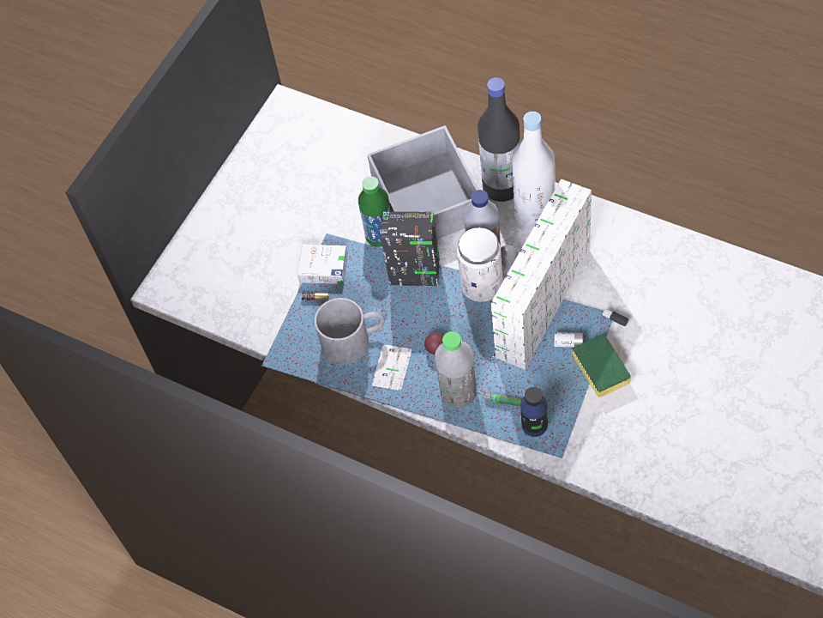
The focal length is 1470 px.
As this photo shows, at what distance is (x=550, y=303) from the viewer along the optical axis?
8.501 ft

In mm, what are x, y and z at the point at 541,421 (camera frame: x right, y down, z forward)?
(221, 191, 2490)

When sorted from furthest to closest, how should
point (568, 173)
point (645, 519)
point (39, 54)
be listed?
point (39, 54), point (568, 173), point (645, 519)

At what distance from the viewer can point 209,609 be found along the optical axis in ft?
10.457

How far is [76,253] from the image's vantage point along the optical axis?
370.8cm

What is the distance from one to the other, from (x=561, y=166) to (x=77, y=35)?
1.425 metres

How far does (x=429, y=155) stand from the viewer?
2852 mm

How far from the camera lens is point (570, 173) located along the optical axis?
370.0 centimetres

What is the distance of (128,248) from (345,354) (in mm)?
451

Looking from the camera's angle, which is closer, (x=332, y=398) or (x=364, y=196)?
(x=364, y=196)

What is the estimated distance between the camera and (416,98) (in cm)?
387.0

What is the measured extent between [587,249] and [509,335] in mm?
283

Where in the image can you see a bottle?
[532,174]

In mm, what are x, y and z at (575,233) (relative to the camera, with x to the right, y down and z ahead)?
(288, -131, 2568)

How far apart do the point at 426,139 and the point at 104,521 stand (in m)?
1.197

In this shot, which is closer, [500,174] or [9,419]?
[500,174]

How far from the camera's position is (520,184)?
2628mm

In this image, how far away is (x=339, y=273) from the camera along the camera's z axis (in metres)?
2.709
